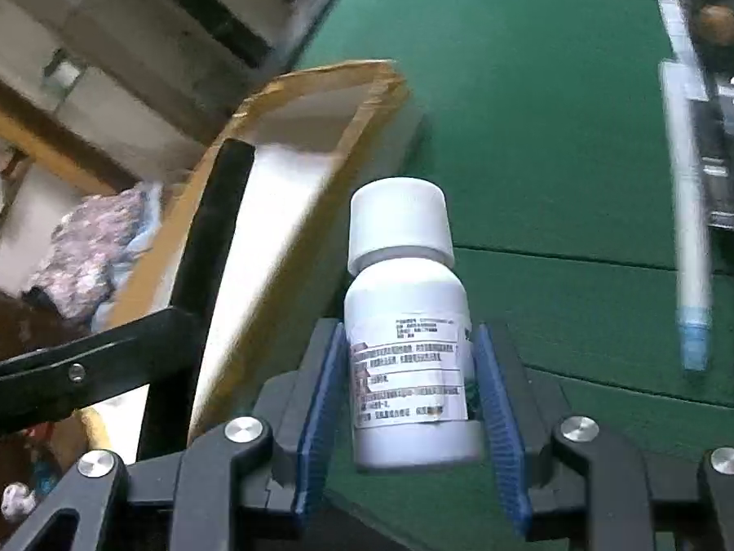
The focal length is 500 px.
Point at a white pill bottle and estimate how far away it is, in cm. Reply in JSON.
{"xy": [407, 329], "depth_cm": 11.6}
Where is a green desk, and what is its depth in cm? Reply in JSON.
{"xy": [519, 110], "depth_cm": 26.6}
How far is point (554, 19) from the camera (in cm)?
28.7
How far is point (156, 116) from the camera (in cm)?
181.6
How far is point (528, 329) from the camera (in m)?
0.20
